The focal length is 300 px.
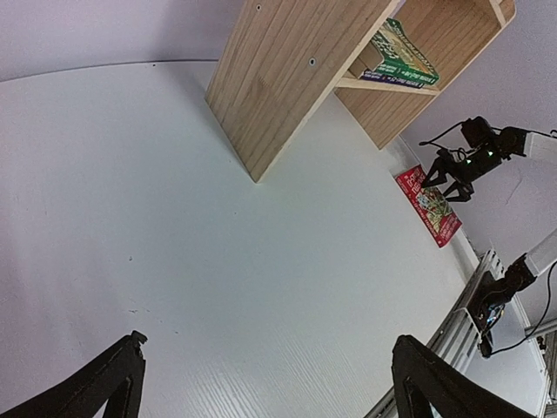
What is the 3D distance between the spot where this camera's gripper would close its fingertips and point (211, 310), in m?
0.257

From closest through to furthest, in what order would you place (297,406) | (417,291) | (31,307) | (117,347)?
(117,347) < (31,307) < (297,406) < (417,291)

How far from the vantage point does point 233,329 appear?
0.329 metres

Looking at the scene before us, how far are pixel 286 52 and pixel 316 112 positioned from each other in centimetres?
32.3

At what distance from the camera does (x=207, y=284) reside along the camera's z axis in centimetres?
34.5

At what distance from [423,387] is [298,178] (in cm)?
45.0

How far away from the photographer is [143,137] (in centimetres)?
41.0

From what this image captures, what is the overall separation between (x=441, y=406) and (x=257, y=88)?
1.338 ft

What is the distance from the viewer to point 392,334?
0.424 m

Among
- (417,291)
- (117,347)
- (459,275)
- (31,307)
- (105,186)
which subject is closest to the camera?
(117,347)

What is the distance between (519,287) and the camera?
46.8cm

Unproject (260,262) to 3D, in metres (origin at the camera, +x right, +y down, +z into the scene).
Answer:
(-0.013, 0.078, 0.393)

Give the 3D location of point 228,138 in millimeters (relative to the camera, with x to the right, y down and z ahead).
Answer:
(-70, -111, 484)

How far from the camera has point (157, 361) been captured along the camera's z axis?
0.272m

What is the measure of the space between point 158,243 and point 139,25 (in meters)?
0.400

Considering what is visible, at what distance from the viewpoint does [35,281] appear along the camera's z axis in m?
0.249

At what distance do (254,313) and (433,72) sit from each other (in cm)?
44.7

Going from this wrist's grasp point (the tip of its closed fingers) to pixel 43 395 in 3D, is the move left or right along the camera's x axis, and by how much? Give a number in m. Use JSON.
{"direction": "left", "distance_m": 0.058}

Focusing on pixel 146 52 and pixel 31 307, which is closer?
pixel 31 307

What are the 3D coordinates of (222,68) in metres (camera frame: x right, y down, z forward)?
(-0.079, -0.222, 0.446)

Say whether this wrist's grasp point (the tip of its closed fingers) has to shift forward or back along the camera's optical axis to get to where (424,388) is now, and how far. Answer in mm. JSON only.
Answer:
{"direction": "back", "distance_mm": 24}

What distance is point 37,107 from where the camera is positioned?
34.6cm

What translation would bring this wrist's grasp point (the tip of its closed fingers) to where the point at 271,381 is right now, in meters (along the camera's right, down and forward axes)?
(0.001, 0.160, 0.219)

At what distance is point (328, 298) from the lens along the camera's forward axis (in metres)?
0.410

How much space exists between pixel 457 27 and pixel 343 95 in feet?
1.124

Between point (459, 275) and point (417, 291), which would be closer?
point (417, 291)
